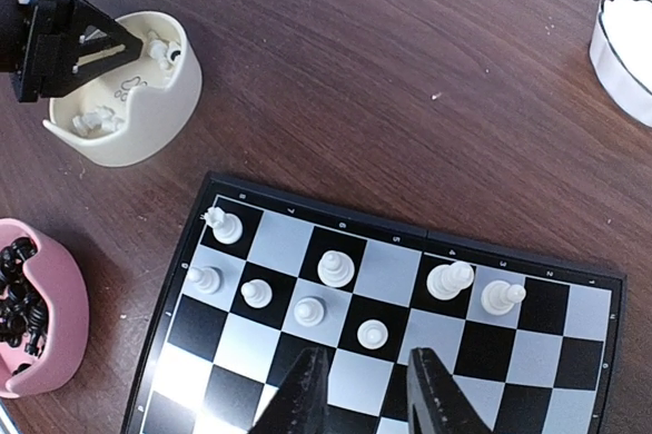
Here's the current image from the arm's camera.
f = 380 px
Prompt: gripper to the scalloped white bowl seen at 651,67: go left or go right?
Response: right

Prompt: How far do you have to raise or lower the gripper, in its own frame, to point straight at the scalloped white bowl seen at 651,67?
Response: up 0.060 m

